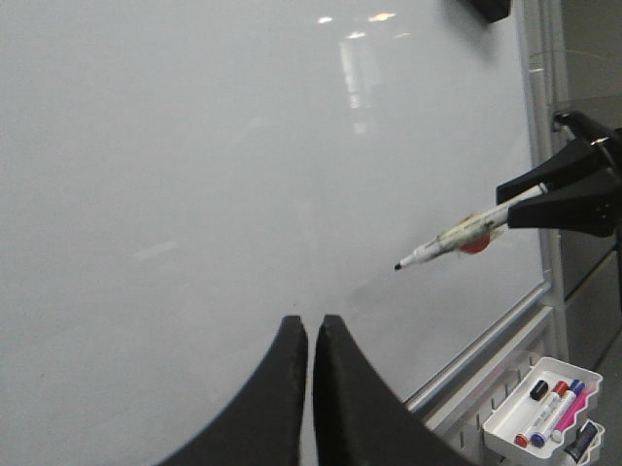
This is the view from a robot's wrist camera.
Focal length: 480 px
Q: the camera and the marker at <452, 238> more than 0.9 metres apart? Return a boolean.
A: false
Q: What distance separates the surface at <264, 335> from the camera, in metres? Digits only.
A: 0.375
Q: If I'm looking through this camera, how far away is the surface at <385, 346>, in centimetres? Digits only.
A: 47.7
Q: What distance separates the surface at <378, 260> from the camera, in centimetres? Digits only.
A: 46.3
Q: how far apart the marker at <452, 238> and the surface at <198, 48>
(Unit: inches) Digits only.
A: 9.1
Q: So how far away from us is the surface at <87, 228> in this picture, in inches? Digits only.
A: 11.2
